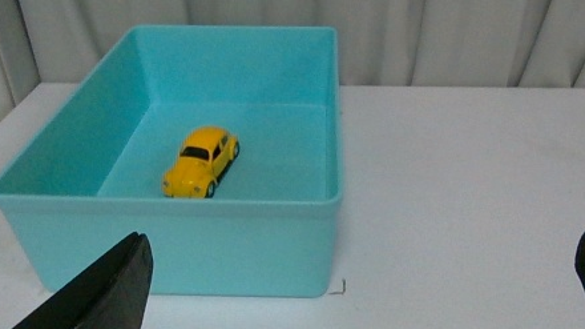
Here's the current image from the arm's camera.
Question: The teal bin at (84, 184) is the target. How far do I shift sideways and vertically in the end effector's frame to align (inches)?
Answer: You'd move 8.3 inches left and 8.4 inches down.

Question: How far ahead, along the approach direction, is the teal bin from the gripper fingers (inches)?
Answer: Still 12.1 inches.

